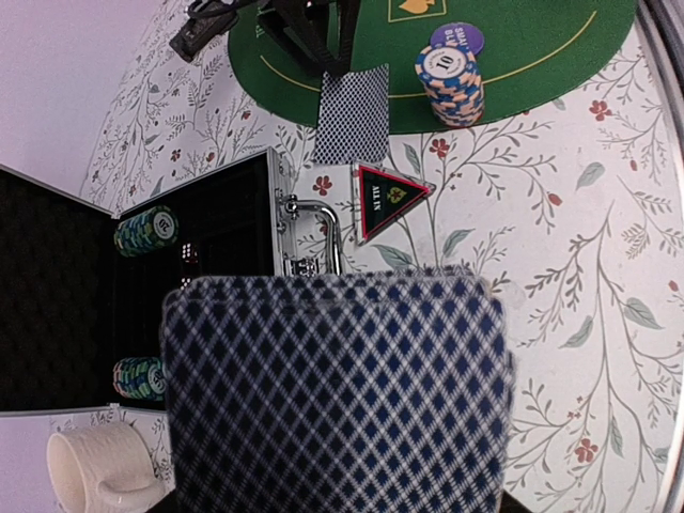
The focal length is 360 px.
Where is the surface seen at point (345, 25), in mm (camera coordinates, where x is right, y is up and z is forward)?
(5, 168, 236)

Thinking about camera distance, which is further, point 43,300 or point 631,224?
point 43,300

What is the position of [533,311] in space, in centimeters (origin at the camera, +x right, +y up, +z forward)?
(12.3, -3.8, 20.5)

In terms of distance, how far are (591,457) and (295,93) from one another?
1.233 feet

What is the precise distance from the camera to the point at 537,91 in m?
0.230

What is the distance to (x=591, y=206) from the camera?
202mm

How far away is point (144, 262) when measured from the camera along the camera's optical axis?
32.7 cm

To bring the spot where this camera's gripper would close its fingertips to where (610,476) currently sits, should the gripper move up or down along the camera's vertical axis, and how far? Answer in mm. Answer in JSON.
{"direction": "down", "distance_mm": 92}

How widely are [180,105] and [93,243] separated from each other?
0.199 metres

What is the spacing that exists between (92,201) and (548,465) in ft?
1.931

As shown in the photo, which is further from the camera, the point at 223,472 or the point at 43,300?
the point at 43,300

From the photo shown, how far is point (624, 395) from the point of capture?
0.168m

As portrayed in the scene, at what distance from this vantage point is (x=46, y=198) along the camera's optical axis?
0.263m

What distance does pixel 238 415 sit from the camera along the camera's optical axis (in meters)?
0.051

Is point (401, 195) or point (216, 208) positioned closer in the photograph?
point (401, 195)

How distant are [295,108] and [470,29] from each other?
0.173 metres

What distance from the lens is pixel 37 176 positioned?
1.290 ft

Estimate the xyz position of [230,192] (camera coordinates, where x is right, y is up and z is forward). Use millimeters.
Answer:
(-93, 50, 299)

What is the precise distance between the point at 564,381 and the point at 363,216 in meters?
0.178

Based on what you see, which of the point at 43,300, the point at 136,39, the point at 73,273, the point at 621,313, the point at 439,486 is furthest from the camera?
the point at 136,39

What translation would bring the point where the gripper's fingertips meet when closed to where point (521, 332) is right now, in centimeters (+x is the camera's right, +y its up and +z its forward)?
(11.4, 0.1, 11.2)

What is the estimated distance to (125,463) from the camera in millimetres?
267

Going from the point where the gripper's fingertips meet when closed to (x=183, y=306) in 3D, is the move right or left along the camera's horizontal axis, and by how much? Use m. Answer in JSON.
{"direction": "left", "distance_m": 0.025}

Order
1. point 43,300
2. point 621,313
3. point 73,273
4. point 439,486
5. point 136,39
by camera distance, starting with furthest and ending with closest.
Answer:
1. point 136,39
2. point 73,273
3. point 43,300
4. point 621,313
5. point 439,486

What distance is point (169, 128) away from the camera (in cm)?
39.3

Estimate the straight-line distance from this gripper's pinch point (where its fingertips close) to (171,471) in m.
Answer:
0.301

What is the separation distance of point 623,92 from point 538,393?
232mm
